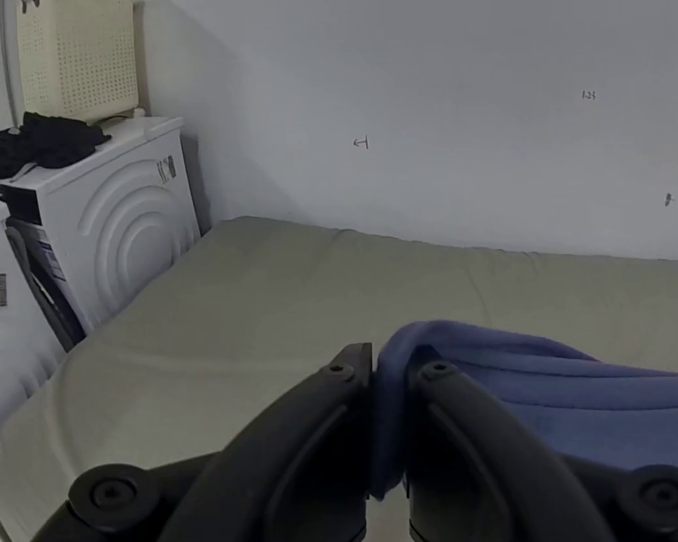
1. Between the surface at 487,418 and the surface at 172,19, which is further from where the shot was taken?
the surface at 172,19
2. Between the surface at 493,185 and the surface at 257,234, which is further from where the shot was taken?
the surface at 257,234
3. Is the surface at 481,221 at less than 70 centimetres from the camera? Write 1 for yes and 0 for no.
0
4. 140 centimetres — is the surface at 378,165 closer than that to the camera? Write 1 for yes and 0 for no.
1
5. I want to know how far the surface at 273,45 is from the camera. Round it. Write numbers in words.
ninety-six centimetres
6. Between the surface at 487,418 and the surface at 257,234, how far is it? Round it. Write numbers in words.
one hundred eleven centimetres
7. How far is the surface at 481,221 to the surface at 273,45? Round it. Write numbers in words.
eighty-four centimetres
